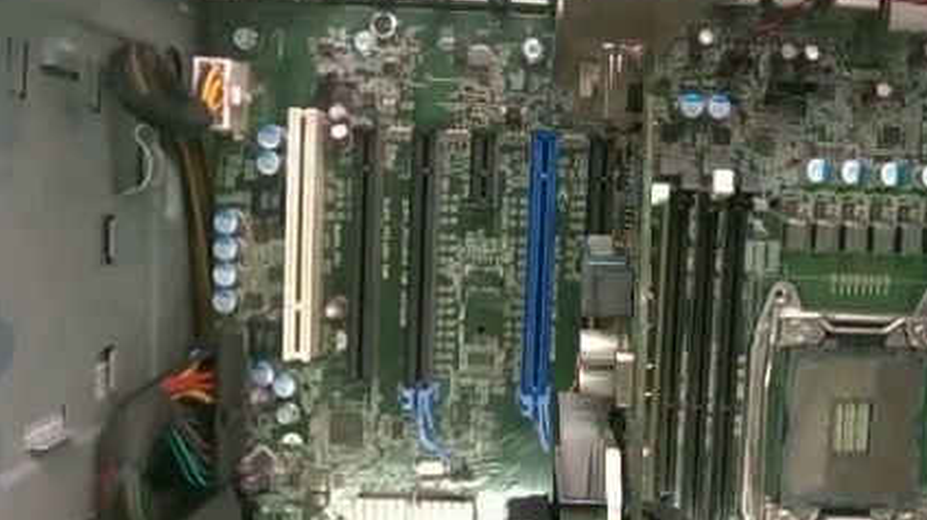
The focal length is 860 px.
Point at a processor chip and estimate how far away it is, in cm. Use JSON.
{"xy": [853, 398], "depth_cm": 31.1}
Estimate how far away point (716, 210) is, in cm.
30.3
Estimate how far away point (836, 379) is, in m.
0.31
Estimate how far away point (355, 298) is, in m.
0.30
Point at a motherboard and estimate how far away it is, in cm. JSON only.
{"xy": [825, 215], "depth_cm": 30.7}
